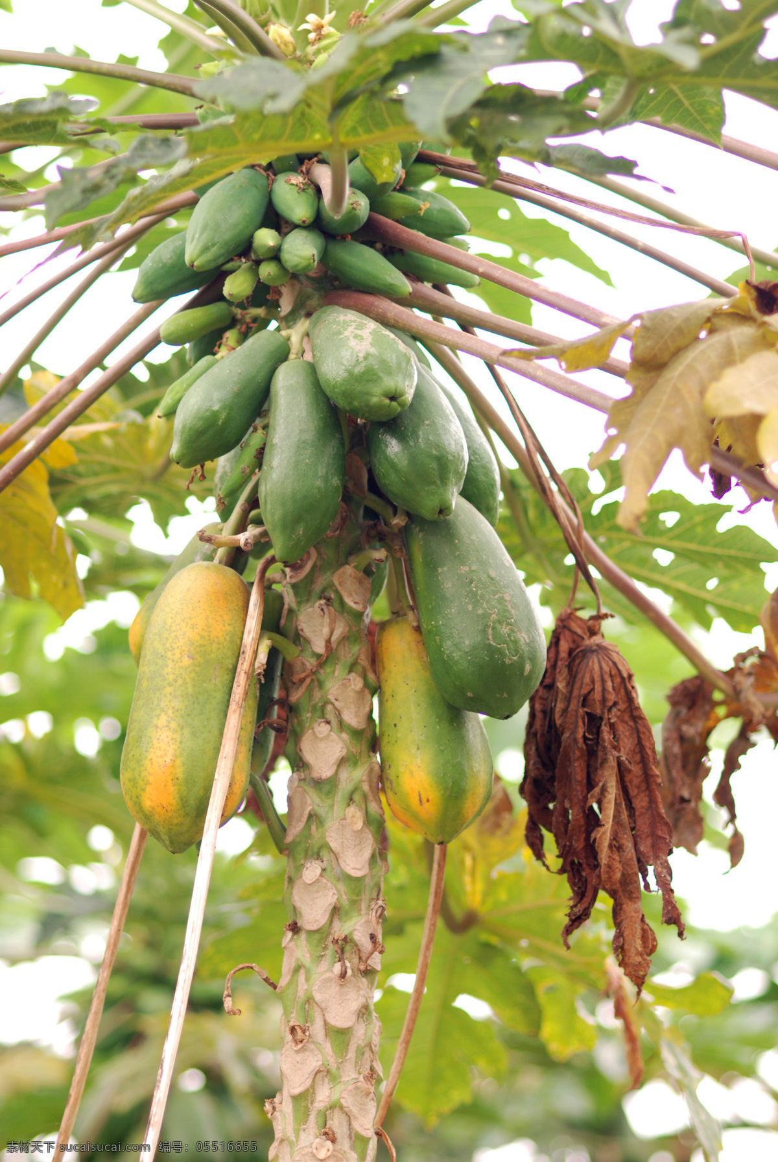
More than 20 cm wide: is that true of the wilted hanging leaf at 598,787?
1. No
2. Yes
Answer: 1.
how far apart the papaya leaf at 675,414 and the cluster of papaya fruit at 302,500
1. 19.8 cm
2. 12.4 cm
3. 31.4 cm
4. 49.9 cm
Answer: 3.
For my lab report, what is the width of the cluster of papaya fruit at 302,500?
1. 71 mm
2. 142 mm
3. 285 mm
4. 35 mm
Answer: 3.
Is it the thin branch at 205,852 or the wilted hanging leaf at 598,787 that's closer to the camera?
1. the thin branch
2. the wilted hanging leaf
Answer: 1.
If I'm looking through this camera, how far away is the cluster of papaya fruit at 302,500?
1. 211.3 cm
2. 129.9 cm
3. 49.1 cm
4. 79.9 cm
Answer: 2.
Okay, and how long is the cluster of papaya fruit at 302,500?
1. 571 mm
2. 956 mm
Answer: 1.
